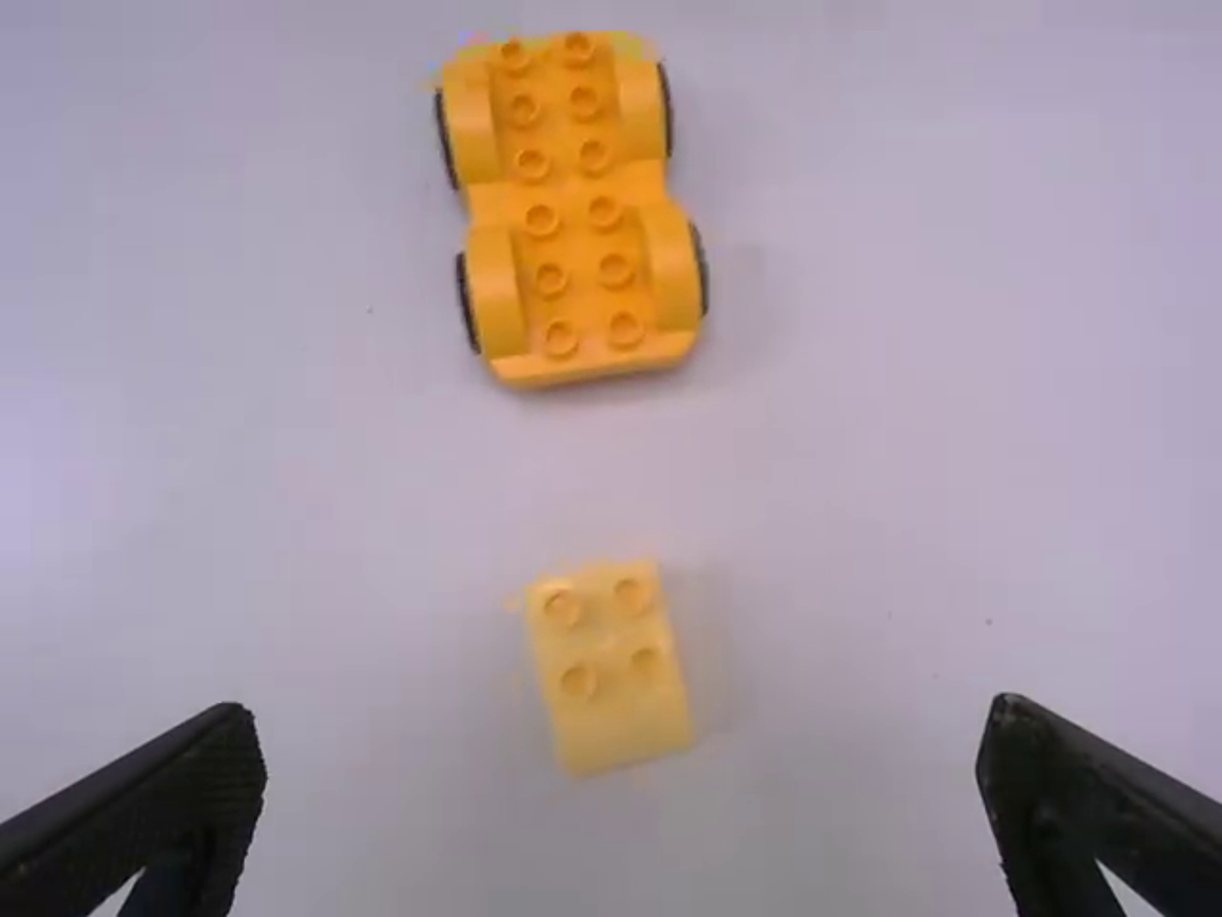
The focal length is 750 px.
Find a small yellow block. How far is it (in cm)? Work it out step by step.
Pixel: (613, 688)
Edge pixels: (584, 566), (630, 761)
Size in the image = √((630 − 584)² + (761 − 566)²) = 200 px
Actual size ≈ 4.6 cm
Depth = focal length × actual size / size in the image = 750 × 4.6 / 200 = 17.2 cm
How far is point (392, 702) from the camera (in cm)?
18.8
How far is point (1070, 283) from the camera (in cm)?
21.6
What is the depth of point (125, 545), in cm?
19.3
